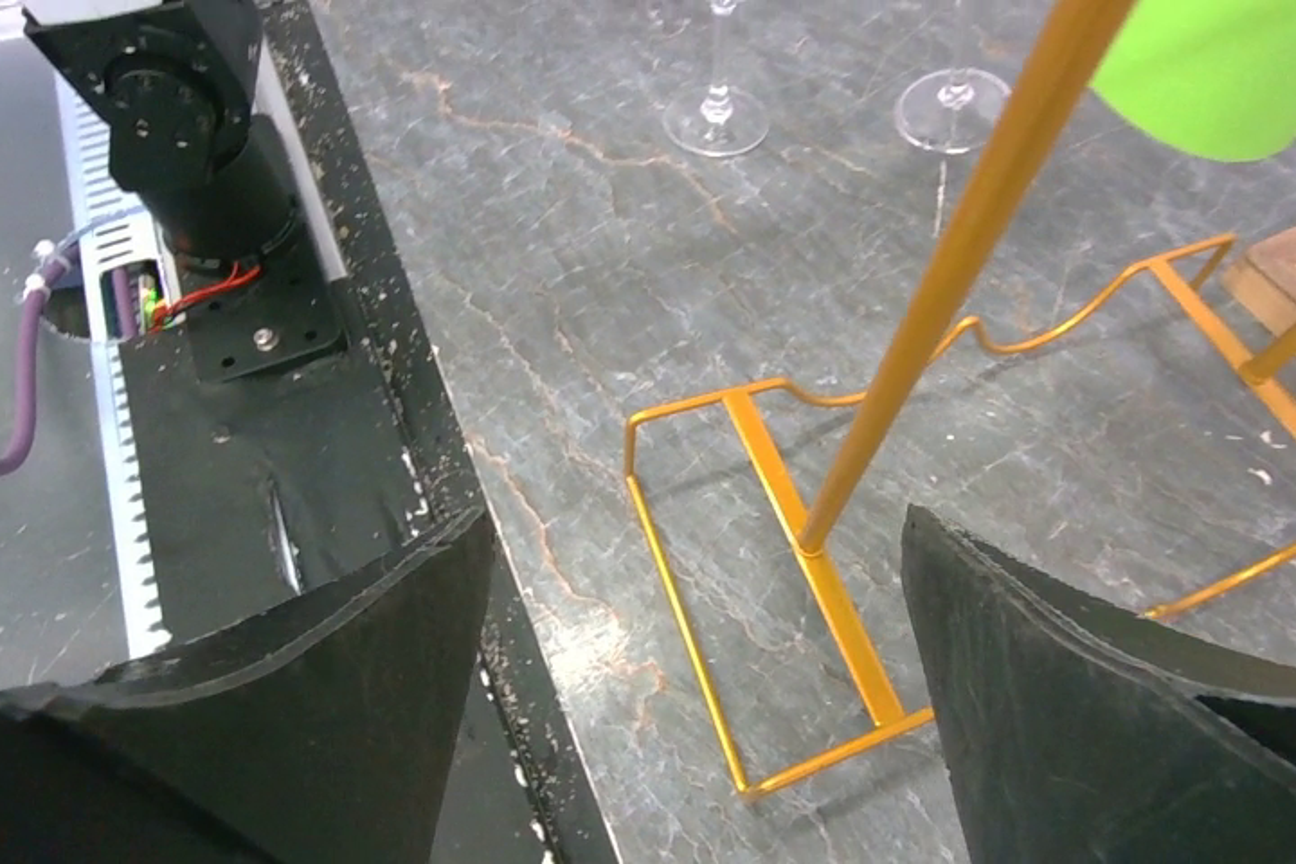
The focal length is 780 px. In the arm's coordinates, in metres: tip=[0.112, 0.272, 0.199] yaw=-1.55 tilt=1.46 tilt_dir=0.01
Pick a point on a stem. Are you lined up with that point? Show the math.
Stem: pixel (719, 94)
Going straight down, the gripper lands at: (684, 739)
Gap right in the image ≈ 0.018 m
Gap up in the image ≈ 0.384 m
Image right, in the arm's axes = (cos(yaw), sin(yaw)) = (cos(-1.55), sin(-1.55)) = (0.021, -1.000)
Image up, in the arm's axes = (-sin(yaw), cos(yaw)) = (1.000, 0.021)
Move = gap right × image right + gap up × image up = 0.018 × (0.021, -1.000) + 0.384 × (1.000, 0.021) = (0.384, -0.010) m
Target = tip + move = (0.112, 0.272) + (0.384, -0.010) = (0.496, 0.262) m
Length of the move = √(0.384² + (-0.010)²) = 0.384 m
Lined up (within 0.02 m)? 0.384 ≥ 0.02, so no
